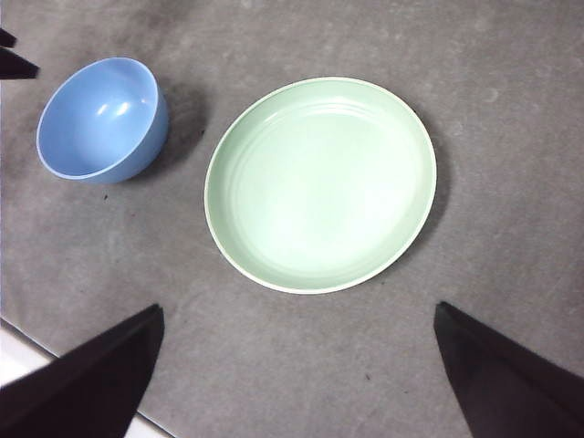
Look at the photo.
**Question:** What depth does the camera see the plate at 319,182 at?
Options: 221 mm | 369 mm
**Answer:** 369 mm

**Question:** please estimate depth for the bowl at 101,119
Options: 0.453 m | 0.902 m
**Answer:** 0.453 m

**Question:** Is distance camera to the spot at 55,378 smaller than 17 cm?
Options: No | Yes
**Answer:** Yes

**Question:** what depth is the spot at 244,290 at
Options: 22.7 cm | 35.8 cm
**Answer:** 35.8 cm

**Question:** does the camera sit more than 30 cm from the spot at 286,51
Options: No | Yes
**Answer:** Yes

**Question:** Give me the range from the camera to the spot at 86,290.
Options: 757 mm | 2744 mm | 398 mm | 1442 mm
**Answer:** 398 mm

